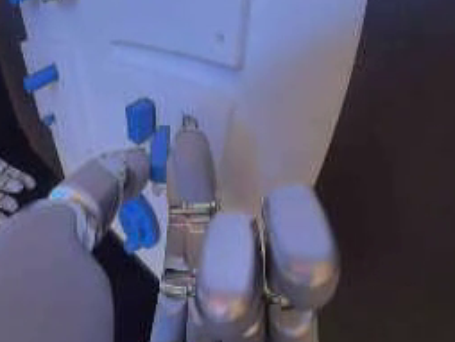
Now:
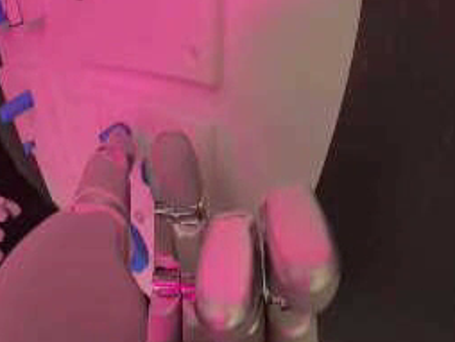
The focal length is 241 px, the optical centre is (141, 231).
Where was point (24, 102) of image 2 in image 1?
[49, 75]
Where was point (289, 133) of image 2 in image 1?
[300, 117]
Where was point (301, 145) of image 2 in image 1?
[310, 129]
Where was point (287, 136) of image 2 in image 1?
[298, 120]
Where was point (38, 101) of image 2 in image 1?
[63, 74]
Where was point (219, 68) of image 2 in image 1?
[241, 55]
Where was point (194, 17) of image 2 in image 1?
[222, 7]
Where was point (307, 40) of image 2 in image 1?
[319, 36]
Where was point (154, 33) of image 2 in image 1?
[185, 17]
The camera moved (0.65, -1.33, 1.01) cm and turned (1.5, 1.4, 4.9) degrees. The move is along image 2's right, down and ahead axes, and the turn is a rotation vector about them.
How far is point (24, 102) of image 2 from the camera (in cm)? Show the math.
Match in image 1: (49, 75)
Lens distortion: too large to triangulate
Depth: about 21.8 cm
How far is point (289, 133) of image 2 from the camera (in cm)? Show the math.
Match in image 1: (300, 117)
Lens distortion: too large to triangulate
Depth: about 8.5 cm
